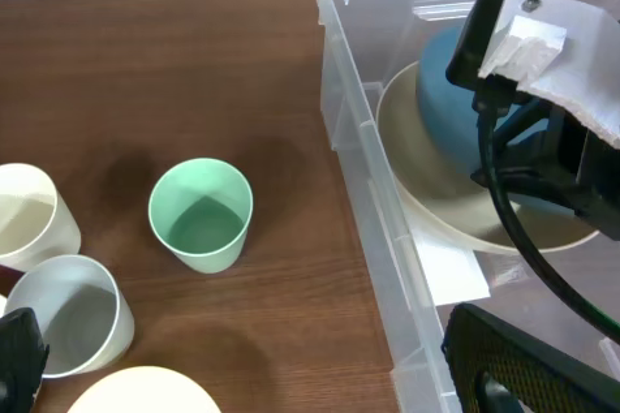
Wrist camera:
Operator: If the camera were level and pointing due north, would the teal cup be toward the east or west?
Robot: west
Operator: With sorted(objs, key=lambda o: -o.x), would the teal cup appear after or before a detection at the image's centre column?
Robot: after
